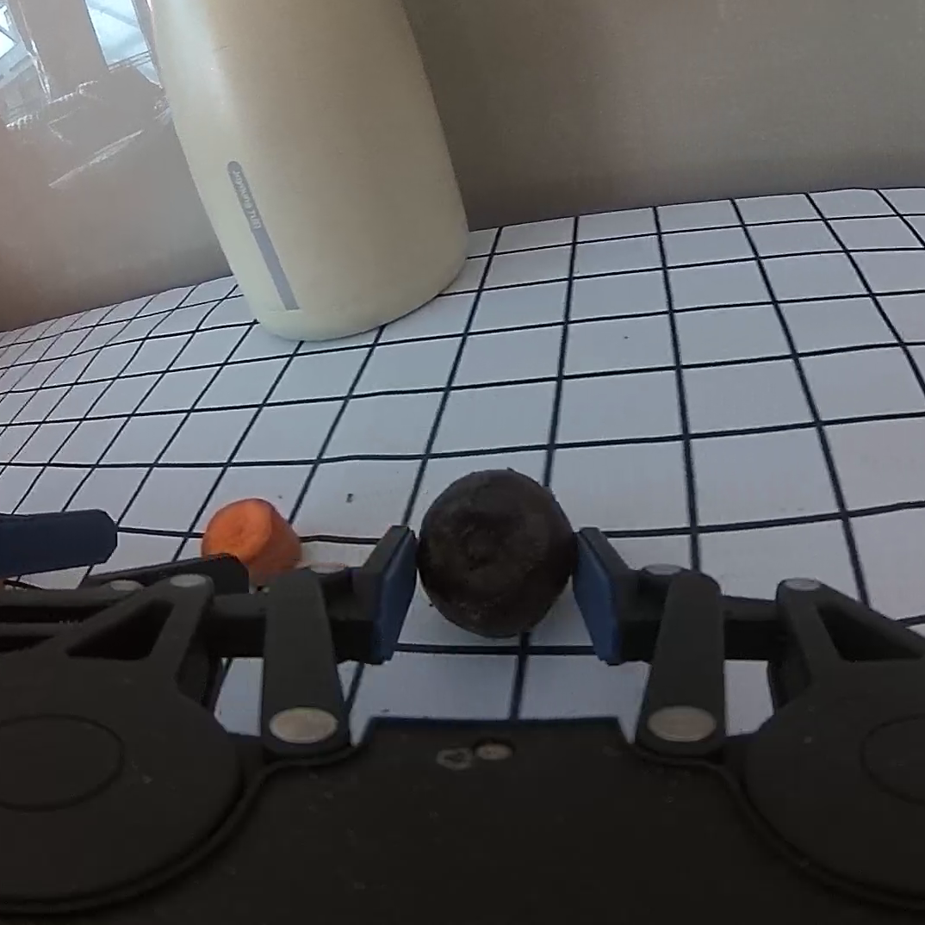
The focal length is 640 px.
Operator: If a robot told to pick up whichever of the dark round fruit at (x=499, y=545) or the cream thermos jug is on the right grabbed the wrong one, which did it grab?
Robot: the cream thermos jug
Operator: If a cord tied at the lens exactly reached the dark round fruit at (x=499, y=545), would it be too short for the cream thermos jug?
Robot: yes
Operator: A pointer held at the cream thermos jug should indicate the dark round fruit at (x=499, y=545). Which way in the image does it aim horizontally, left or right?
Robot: right
